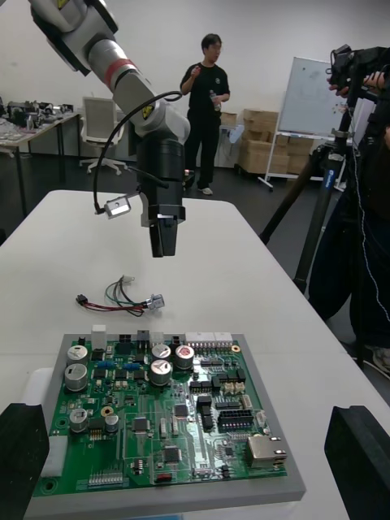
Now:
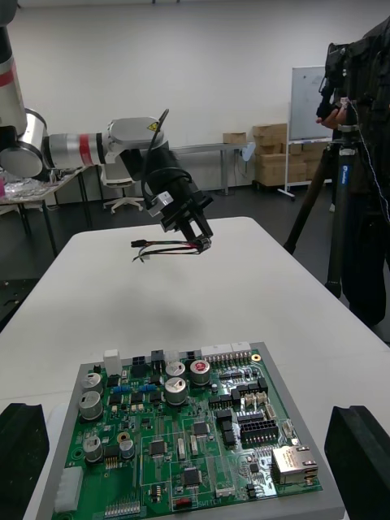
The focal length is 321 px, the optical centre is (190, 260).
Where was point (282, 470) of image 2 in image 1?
[255, 456]
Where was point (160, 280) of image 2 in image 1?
[138, 254]
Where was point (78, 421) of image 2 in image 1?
[62, 391]
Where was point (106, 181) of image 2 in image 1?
[86, 138]
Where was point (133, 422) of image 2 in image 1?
[117, 398]
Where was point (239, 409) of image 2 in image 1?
[218, 396]
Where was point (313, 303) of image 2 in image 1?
[282, 298]
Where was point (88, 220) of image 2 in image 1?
[61, 175]
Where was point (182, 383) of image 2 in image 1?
[167, 366]
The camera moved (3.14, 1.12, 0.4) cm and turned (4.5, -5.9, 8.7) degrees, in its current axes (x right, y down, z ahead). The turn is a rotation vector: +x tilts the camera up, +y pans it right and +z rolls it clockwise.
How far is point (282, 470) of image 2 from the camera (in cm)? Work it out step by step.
In image 1: (255, 456)
Lens distortion: small
With the camera's turn undone = (255, 456) rotated by (-4.5, 5.9, -8.7) degrees = (329, 484)
Parallax in x = 329 − 282 = 47 px
Pixels from centre = 329 − 190 = 139 px
Depth = (focal length × move right − pixels from centre × move ahead) / parallax = (321 × 3.14 − 139 × 0.4) / 47 = (1007.94 − 55.6) / 47 = 952.34 / 47 = 20.3 cm
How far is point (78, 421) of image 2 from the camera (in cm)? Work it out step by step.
In image 1: (62, 391)
Lens distortion: small
With the camera's turn undone = (62, 391) rotated by (-4.5, 5.9, -8.7) degrees = (118, 432)
Parallax in x = 118 − 78 = 40 px
Pixels from centre = 118 − 190 = -72 px
Depth = (focal length × move right − pixels from centre × move ahead) / parallax = (321 × 3.14 − (-72) × 0.4) / 40 = (1007.94 − (-28.8)) / 40 = 1036.74 / 40 = 25.9 cm
